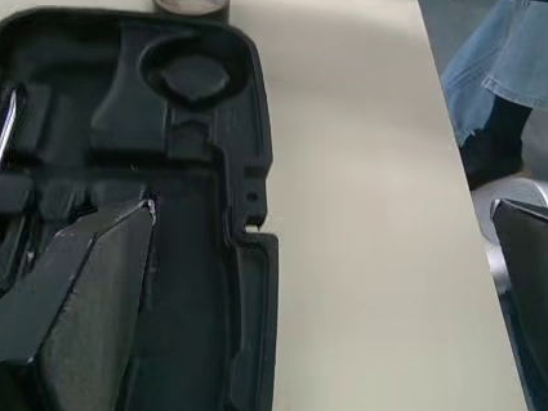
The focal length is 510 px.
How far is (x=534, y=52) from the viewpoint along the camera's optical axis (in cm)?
87.6

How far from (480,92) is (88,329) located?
3.382 feet

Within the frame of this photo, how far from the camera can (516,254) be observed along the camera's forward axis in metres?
0.09

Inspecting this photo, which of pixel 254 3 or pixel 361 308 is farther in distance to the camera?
pixel 254 3

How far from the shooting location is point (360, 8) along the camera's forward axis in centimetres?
34.8

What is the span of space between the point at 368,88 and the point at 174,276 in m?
0.17

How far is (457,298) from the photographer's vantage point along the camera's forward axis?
22.9cm

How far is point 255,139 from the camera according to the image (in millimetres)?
241

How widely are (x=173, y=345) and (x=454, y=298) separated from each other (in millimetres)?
125

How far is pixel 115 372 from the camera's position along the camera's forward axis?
81 mm

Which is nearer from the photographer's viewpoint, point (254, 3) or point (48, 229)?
point (48, 229)

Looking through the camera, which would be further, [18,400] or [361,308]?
[361,308]

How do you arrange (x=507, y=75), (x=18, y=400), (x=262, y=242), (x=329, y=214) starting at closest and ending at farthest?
(x=18, y=400), (x=262, y=242), (x=329, y=214), (x=507, y=75)

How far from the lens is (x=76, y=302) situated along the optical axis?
2.67 inches

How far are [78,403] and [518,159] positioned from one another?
109.3cm

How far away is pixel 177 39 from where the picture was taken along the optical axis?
0.28 m

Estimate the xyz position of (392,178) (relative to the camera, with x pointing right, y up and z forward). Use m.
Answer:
(0.062, 0.014, 0.264)

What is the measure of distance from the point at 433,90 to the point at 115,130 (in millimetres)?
189

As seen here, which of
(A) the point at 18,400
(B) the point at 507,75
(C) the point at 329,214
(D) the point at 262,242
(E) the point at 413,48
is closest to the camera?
(A) the point at 18,400

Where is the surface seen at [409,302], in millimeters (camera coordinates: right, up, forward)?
(60, -43, 225)

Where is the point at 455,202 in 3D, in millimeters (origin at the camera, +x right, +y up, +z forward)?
(94, 1, 260)

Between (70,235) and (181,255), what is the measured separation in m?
0.14

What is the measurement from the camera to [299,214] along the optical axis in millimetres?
244
